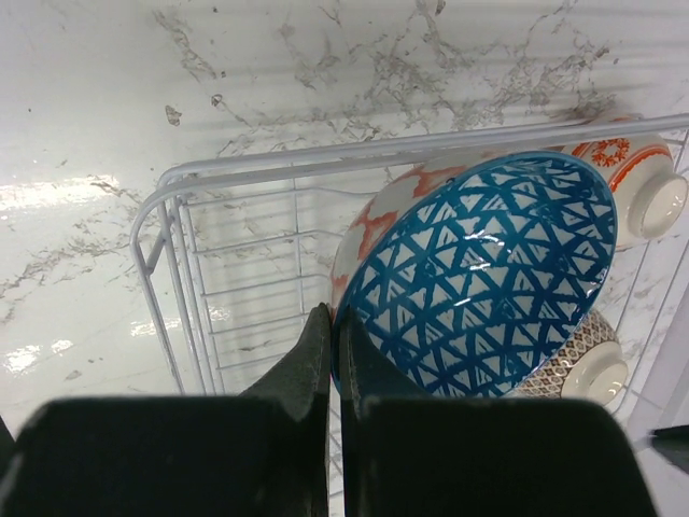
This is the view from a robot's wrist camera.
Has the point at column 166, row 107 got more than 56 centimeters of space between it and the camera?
no
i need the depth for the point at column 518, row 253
That's 18.7 centimeters.
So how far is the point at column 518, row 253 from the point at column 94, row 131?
Just about 22.1 centimeters.
